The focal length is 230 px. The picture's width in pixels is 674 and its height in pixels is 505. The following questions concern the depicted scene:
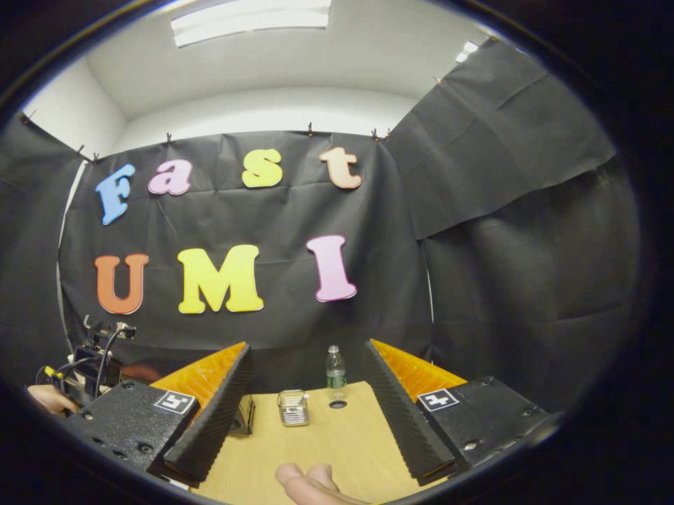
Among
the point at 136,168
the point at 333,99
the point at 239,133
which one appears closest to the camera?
the point at 136,168

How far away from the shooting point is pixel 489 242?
68.3 centimetres

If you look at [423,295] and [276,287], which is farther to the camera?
[423,295]

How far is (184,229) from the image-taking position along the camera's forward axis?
808mm

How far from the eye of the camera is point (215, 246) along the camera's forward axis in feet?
2.76

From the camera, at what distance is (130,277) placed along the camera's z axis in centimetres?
63.9

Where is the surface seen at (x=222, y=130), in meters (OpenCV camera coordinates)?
(-0.646, -0.845, 1.028)

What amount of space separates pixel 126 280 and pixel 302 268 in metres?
0.80

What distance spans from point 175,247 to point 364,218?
0.87 meters

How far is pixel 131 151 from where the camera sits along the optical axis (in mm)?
703

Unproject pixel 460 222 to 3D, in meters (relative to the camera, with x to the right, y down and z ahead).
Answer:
(0.508, -0.138, 0.811)

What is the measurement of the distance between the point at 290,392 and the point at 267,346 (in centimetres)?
26.5

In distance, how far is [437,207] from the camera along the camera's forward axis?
0.93m

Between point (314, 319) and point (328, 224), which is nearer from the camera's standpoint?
point (314, 319)

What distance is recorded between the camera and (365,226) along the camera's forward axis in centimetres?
103.3

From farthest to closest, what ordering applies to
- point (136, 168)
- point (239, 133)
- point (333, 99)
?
point (333, 99)
point (239, 133)
point (136, 168)

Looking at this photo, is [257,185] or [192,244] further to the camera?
[257,185]

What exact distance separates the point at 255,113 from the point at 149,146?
731 mm

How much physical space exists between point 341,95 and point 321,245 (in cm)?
156.0

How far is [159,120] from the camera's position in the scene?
36.72 inches

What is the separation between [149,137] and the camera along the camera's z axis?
85.2 centimetres

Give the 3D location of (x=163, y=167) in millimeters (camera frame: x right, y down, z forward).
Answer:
(-845, -502, 799)

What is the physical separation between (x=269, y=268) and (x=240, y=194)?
1.384ft
